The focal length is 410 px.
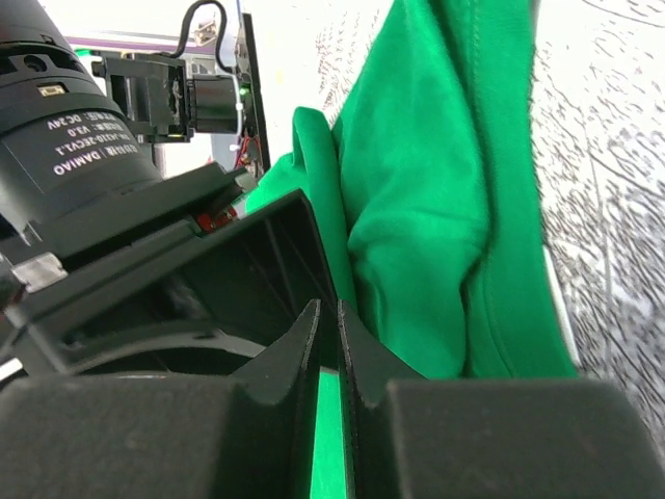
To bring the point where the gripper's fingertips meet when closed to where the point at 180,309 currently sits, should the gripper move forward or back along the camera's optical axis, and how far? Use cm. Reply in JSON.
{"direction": "back", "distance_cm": 3.2}

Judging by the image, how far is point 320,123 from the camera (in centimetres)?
21.7

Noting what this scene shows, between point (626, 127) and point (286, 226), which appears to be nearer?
point (626, 127)

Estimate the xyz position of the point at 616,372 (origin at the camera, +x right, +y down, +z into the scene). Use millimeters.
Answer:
(67, 28, 95)

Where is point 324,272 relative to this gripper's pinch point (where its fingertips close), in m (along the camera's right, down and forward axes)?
(-0.002, -0.012, 0.016)

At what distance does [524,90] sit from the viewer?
0.364 ft

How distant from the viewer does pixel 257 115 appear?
0.425 metres

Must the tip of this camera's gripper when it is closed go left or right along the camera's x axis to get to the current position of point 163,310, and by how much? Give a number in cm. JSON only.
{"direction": "left", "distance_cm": 4.7}

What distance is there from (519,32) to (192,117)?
0.376m

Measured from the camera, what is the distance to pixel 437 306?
137 millimetres

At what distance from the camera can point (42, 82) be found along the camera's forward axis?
0.125m

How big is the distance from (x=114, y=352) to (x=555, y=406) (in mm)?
96

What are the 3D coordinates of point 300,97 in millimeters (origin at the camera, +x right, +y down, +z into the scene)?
(-23, -114, 295)

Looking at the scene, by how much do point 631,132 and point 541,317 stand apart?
0.161ft

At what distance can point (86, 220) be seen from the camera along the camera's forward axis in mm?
110

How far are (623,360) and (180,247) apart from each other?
0.116 meters

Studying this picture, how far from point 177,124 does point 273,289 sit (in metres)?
0.321

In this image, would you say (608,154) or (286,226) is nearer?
(608,154)

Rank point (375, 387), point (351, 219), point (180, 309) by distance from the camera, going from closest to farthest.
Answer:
point (375, 387)
point (180, 309)
point (351, 219)

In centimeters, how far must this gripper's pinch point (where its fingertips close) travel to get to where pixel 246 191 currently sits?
5.4

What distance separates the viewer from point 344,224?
0.200 meters

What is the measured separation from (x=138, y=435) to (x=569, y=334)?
10.7 centimetres

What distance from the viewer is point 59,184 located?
0.120 m

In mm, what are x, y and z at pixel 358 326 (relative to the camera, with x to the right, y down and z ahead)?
(7, 19, 109)

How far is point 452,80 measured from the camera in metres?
0.122

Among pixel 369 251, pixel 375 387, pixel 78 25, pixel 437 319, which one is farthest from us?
pixel 78 25
